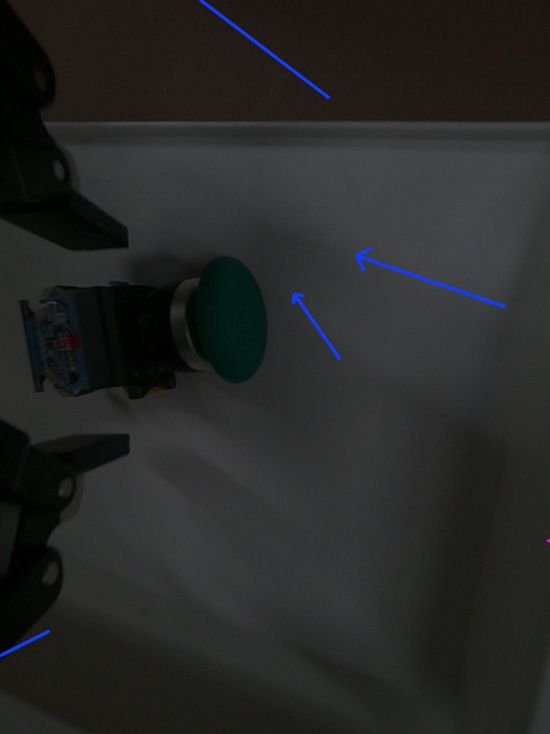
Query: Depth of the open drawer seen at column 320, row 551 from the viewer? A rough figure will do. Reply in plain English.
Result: In camera coordinates, the open drawer seen at column 320, row 551 has a depth of 169 mm.
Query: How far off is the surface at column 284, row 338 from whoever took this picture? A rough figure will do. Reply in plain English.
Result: The surface at column 284, row 338 lies at roughly 161 mm from the camera.
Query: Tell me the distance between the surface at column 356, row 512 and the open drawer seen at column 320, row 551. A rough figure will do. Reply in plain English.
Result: In the real scene, the surface at column 356, row 512 and the open drawer seen at column 320, row 551 are separated by 22 mm, point to point.
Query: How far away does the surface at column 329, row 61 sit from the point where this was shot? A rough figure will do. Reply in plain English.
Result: Relative to the camera, the surface at column 329, row 61 sits at a depth of 210 mm.
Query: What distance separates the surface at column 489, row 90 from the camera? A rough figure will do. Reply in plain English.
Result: In camera coordinates, the surface at column 489, row 90 has a depth of 191 mm.
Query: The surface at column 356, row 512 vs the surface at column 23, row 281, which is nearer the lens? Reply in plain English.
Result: Looking at the surface at column 356, row 512 and the surface at column 23, row 281, what sits nearer the lens is the surface at column 356, row 512.
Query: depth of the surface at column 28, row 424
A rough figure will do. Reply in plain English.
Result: The picture puts the surface at column 28, row 424 at a depth of 211 mm.
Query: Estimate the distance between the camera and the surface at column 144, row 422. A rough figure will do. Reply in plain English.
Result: Measured from the camera, the surface at column 144, row 422 is 187 mm away.
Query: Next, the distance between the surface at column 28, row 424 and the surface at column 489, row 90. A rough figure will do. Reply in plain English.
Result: The direct distance between the surface at column 28, row 424 and the surface at column 489, row 90 works out to 259 mm.
